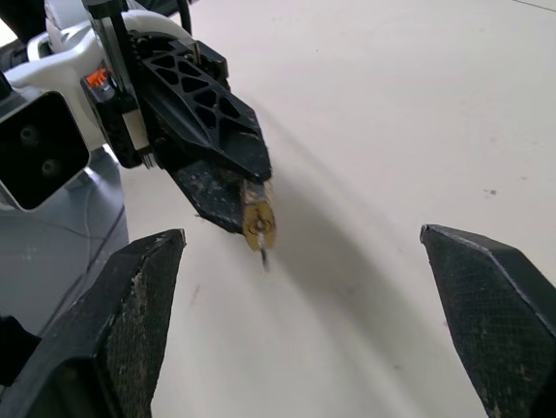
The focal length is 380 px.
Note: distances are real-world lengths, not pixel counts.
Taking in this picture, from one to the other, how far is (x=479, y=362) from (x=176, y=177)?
13.9cm

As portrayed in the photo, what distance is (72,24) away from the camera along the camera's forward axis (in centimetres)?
18.5

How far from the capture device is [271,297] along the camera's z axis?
0.760 ft

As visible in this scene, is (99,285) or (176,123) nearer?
(99,285)

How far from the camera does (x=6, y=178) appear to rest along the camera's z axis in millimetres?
137

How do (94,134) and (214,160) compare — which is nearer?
(214,160)

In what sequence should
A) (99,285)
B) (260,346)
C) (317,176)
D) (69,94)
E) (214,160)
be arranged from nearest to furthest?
(99,285), (214,160), (69,94), (260,346), (317,176)

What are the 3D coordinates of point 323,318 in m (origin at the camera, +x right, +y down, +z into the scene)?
(0.025, 0.061, 0.212)

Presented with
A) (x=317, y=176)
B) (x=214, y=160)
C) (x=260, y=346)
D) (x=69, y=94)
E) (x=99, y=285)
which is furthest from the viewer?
(x=317, y=176)

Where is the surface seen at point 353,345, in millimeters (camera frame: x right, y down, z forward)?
(39, 70, 197)

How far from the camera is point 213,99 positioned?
0.134 metres

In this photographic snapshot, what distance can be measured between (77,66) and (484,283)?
17.0 centimetres

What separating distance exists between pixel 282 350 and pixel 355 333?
4.0cm

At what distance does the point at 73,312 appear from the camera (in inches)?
2.41

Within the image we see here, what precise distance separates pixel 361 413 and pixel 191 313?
0.118 m

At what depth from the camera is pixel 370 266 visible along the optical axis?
22.2 centimetres

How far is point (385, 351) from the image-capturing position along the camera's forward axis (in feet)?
0.625

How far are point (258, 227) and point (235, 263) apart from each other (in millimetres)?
136

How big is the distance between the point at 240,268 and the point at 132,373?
0.615ft

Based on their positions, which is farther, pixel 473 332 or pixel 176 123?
pixel 176 123

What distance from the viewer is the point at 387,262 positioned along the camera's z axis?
0.220m

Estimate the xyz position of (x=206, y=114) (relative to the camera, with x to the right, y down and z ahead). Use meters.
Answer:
(-0.024, -0.032, 0.127)

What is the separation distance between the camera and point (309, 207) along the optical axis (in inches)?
10.45
